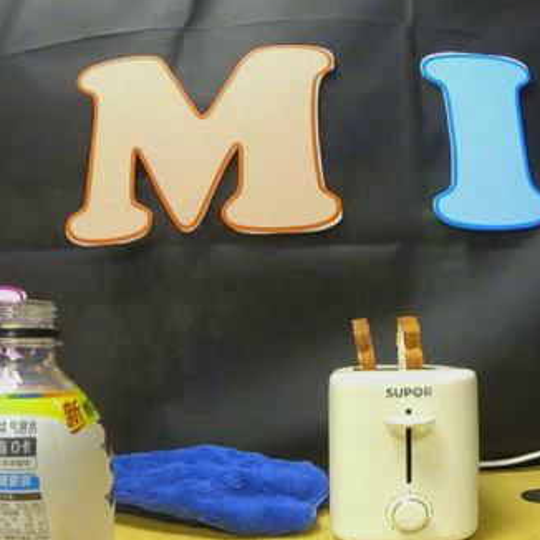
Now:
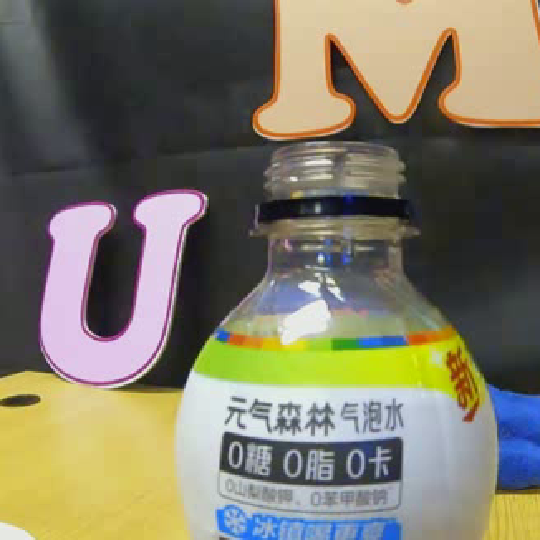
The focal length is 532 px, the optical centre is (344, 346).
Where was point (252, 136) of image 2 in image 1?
[64, 241]
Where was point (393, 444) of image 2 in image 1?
[43, 439]
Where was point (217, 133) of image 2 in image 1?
[35, 235]
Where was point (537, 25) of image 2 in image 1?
[314, 137]
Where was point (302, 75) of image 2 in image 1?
[109, 185]
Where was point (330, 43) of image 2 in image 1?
[135, 156]
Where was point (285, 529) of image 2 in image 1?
[1, 479]
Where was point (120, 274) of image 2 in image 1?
out of view
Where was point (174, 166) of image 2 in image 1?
out of view
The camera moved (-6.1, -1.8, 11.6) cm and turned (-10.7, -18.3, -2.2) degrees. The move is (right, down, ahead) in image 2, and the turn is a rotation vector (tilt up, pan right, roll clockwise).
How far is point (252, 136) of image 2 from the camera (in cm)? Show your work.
In image 1: (64, 241)
Lens distortion: too large to triangulate
Depth by eye ≈ 73.7 cm
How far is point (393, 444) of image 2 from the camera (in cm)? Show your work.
In image 1: (43, 439)
Lens distortion: too large to triangulate
Depth by eye ≈ 8.8 cm
